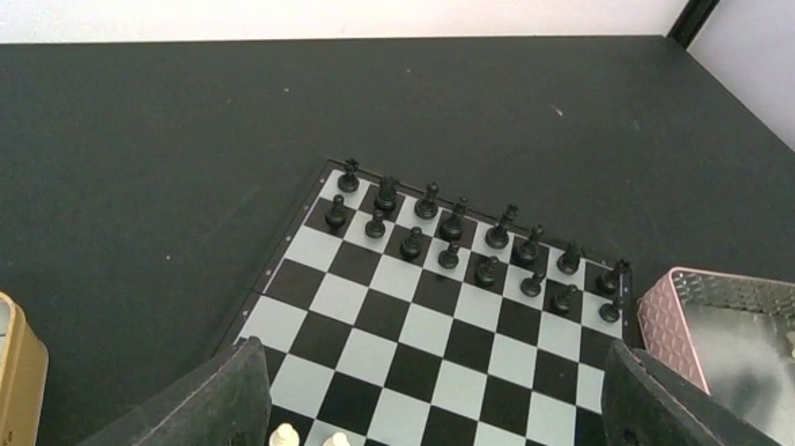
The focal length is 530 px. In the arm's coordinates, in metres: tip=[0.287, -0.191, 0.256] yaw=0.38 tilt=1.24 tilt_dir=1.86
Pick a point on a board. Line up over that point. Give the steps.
Board: at (446, 352)
Where the gripper would land: below the image
Offset right in the image ≈ 0.065 m
Offset up in the image ≈ 0.130 m
Image right, in the arm's axes = (cos(yaw), sin(yaw)) = (cos(0.38), sin(0.38)) = (0.929, 0.371)
Image up, in the arm's axes = (-sin(yaw), cos(yaw)) = (-0.371, 0.929)
Move = offset right × image right + offset up × image up = 0.065 × (0.929, 0.371) + 0.130 × (-0.371, 0.929) = (0.012, 0.145) m
Target = tip + move = (0.287, -0.191) + (0.012, 0.145) = (0.299, -0.046) m
Length of the move = √(0.012² + 0.145²) = 0.145 m
Lined up before moving (within 0.02 m)? 0.145 ≥ 0.02, so no
